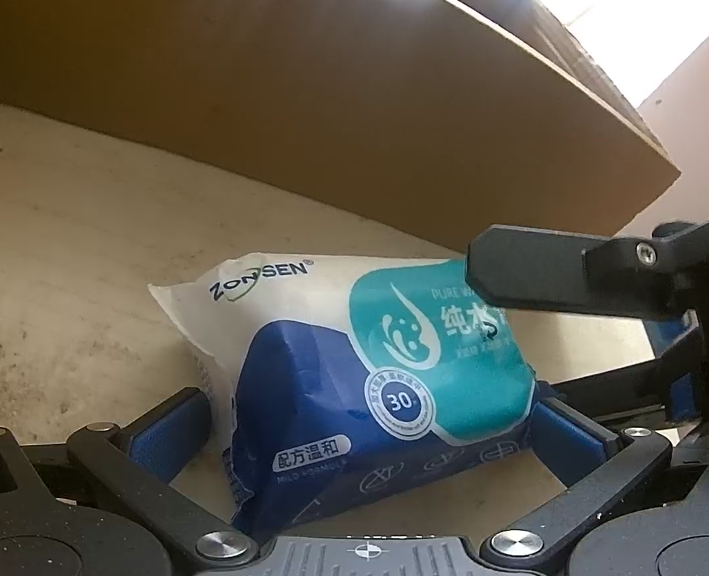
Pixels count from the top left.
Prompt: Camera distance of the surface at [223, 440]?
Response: It's 13.1 centimeters away.

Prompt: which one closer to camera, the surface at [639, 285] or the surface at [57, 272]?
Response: That's the surface at [639, 285].

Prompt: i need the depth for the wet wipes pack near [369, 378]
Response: The camera is 11.9 centimeters from the wet wipes pack near [369, 378].

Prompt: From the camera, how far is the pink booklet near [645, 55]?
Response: I'd need a view that shows the pink booklet, and this one doesn't.

